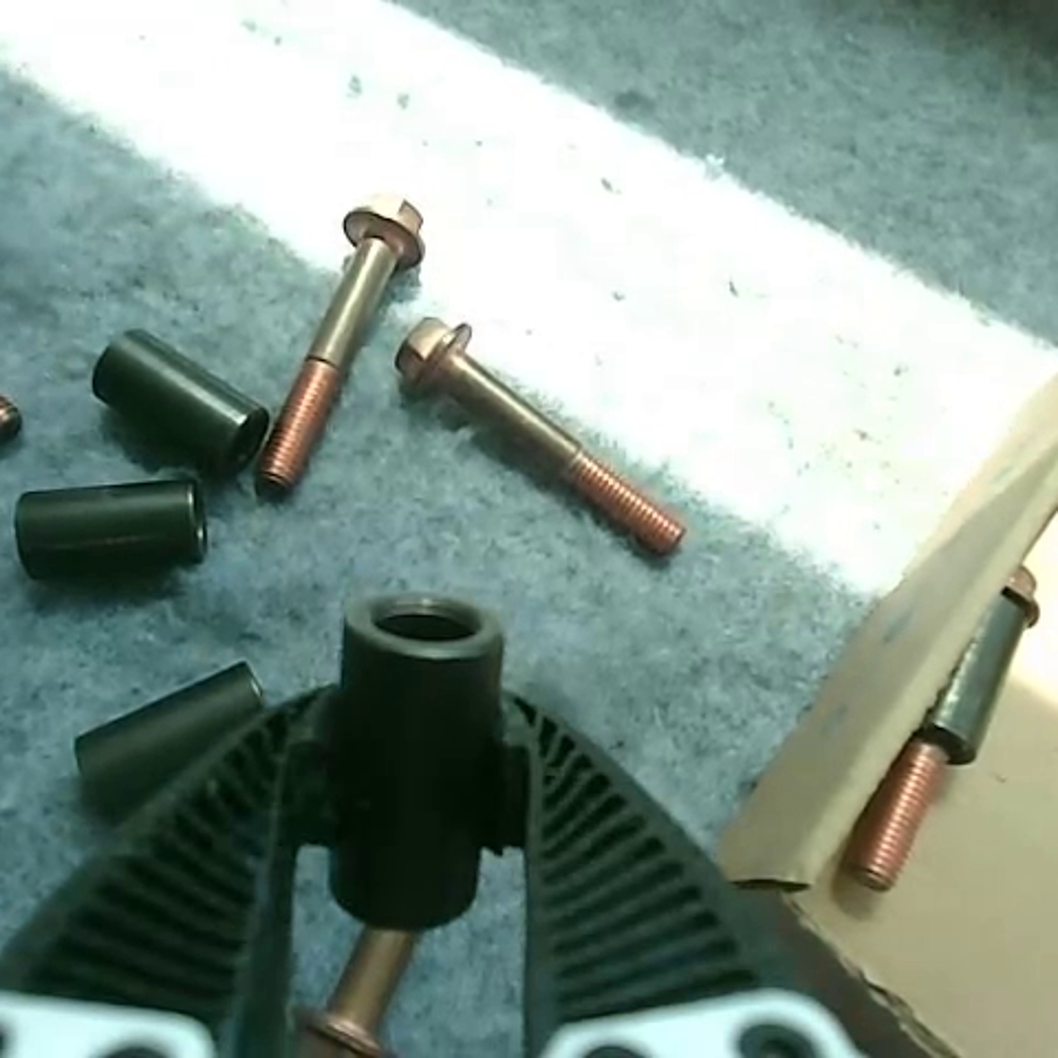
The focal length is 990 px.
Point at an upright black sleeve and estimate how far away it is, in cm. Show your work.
Location: (424, 660)
Edges: (416, 594), (416, 929)
Span in the image = 929 − 594 = 335 px
Real span ≈ 4.0 cm
Depth = focal length × real span / span in the image = 990 × 4.0 / 335 = 11.8 cm
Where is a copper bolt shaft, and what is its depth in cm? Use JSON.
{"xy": [366, 984], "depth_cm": 17.4}
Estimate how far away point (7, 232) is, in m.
0.234
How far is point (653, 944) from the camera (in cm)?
8.4
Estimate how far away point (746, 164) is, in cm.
26.8
